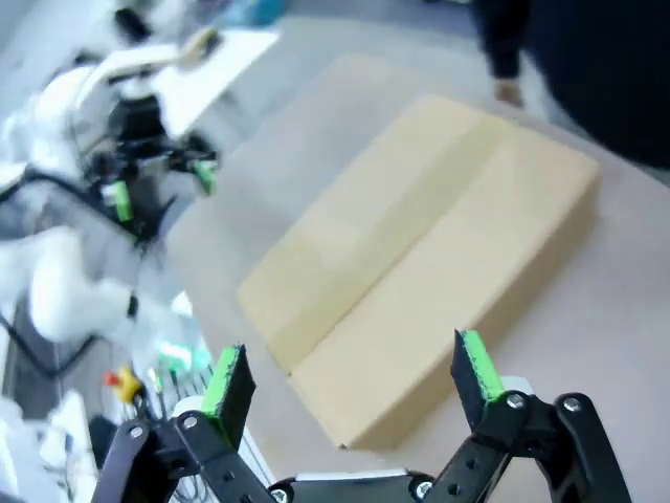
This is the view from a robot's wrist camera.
Query: Is the spot at (485,439) farther from the camera than the spot at (407,294), or is it the other way around? Tell me briefly.
Result: It would be the spot at (407,294).
Query: The spot at (612,331) further away than the spot at (243,373)? Write 1 for yes and 0 for no.
Result: 1
Query: i need the depth for the spot at (188,149)
Report lengths in cm. Tell me briefly.
Result: That's 38.8cm.
Query: Farther one, the spot at (455,320) or the spot at (353,311)? Tell me briefly.
Result: I'd go with the spot at (353,311).
Query: Measure the straight-line distance from the spot at (407,294) to the spot at (243,373). Report lengths in cm. Tell me briefly.
Result: Roughly 22.3cm.
Query: What distance separates the spot at (455,320) from the spot at (353,311), in cm? Tell me briefly.
Result: 9.9cm or so.
Query: Now find how far the spot at (485,439) is from the spot at (612,331). Report lengths in cm. Tell me briefly.
Result: It's about 33.5cm.
